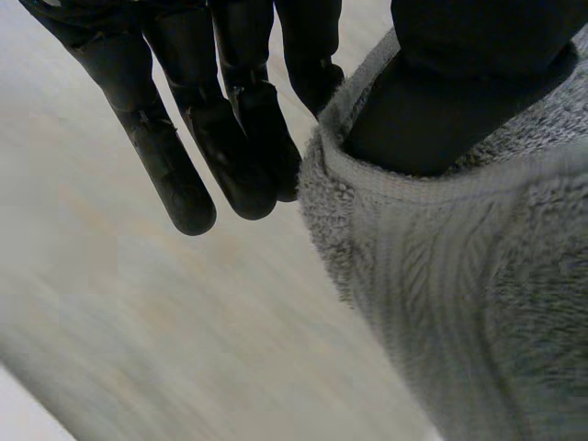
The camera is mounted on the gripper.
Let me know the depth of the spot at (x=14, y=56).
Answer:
56.9 cm
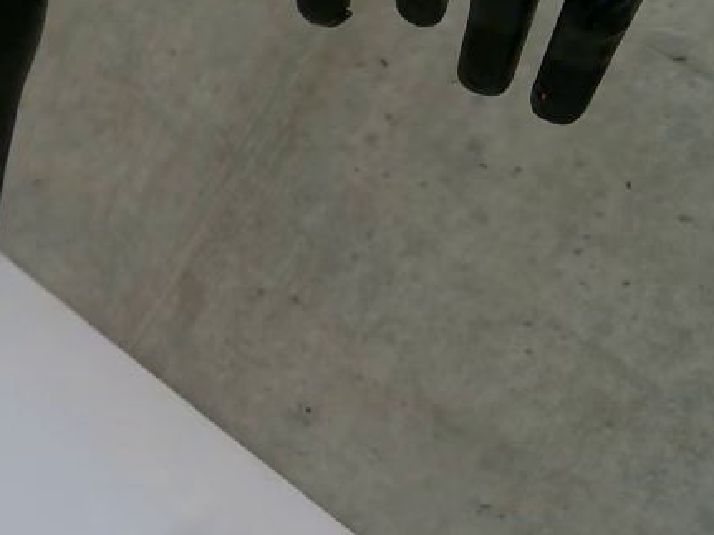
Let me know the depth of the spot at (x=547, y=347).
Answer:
65.3 cm
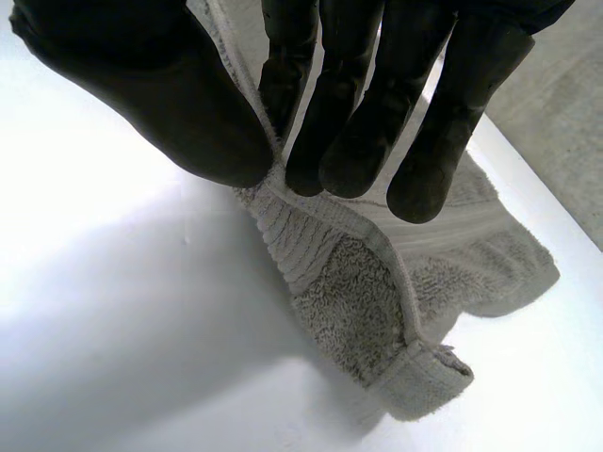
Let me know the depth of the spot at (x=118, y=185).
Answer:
17.2 cm
